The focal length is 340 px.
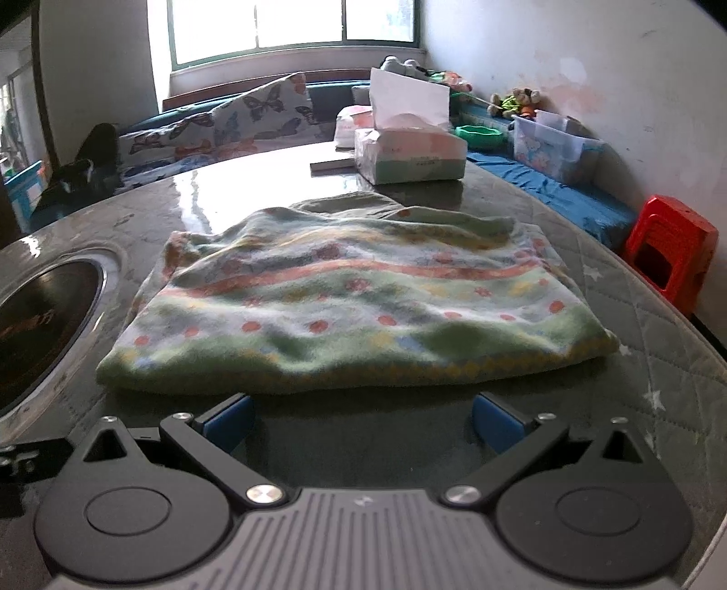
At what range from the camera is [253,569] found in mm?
36

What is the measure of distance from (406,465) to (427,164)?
340 millimetres

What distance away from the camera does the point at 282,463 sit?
13.8 cm

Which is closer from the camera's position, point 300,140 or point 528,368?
point 528,368

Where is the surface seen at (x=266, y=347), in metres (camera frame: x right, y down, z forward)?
(-0.048, 0.017, 0.159)

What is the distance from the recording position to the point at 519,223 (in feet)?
0.831

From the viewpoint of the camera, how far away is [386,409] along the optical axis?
159mm

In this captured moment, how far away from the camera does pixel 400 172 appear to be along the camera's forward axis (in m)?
0.367

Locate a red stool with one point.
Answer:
(673, 245)

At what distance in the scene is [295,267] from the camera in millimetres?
208

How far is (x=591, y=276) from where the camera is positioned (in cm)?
24.2

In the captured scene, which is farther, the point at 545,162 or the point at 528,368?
the point at 545,162

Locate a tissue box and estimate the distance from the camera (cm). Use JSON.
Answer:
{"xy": [409, 154], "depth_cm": 35.4}

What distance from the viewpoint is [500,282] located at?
0.210 m

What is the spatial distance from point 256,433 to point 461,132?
187.8cm

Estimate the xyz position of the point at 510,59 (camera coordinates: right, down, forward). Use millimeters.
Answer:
(917, -1610, 1516)

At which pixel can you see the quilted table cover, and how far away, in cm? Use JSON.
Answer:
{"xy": [636, 317], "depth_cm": 20.3}

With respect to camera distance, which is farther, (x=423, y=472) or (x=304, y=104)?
(x=304, y=104)

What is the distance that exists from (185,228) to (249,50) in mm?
2667

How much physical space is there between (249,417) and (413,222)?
0.196 meters
